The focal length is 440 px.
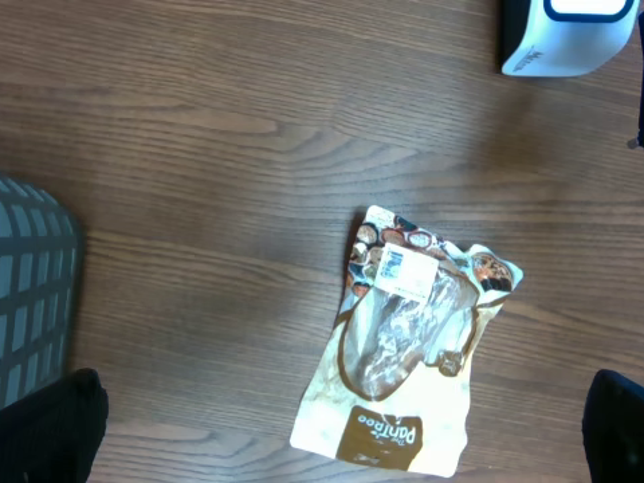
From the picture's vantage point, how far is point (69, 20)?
1.220 feet

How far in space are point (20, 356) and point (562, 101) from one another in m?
0.482

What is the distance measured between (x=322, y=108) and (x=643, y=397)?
352mm

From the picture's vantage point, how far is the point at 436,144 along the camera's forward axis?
0.397 meters

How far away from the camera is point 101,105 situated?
1.235 ft

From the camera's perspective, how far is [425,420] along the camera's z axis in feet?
1.267

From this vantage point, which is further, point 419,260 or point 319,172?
point 319,172

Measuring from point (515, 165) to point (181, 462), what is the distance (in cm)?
41.1

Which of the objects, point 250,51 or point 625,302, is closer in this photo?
point 250,51

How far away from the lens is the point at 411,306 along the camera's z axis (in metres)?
0.370

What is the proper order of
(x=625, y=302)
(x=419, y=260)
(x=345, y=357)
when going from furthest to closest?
(x=625, y=302), (x=345, y=357), (x=419, y=260)

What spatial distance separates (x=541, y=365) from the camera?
41.3 centimetres

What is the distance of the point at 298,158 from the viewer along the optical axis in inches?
15.32

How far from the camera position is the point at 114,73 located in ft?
1.234

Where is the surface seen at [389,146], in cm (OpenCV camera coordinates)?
(6.1, -8.6, 39.4)

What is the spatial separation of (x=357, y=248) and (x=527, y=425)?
0.244 m

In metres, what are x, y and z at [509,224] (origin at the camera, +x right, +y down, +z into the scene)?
(0.175, -0.016, 0.405)

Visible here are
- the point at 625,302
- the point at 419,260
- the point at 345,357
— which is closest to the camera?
the point at 419,260

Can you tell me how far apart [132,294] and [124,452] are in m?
0.144

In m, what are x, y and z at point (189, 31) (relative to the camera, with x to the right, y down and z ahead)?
(-0.115, -0.183, 0.379)

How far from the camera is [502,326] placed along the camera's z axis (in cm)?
40.8

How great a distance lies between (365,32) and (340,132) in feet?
0.302
